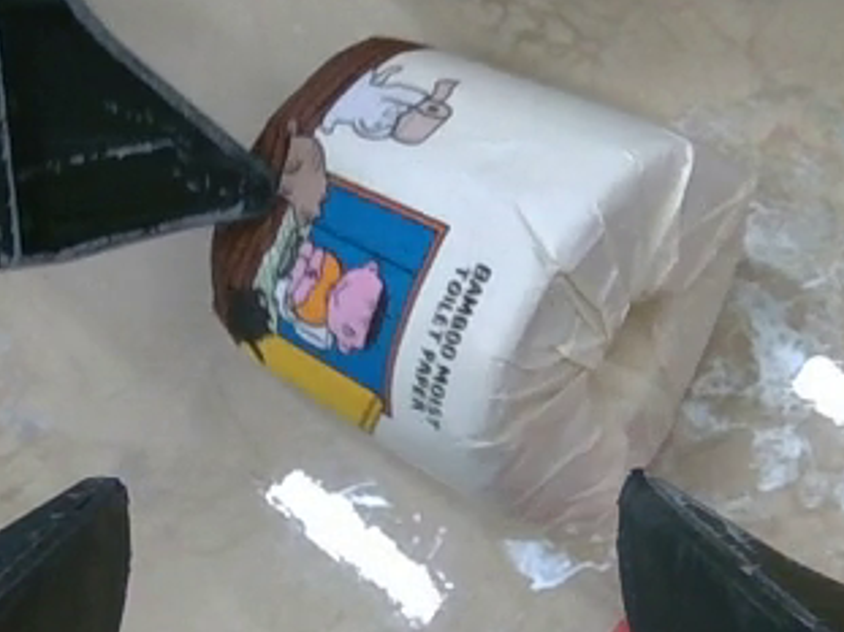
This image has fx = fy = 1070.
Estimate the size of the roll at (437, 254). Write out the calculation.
Real span ≈ 12.6 cm
Endpoints: (280, 183), (693, 369)
Apparent span = √((693 - 280)² + (369 - 183)²) = 453 px
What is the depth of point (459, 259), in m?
0.258
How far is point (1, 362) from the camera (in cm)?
44.5
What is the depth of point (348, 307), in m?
0.276
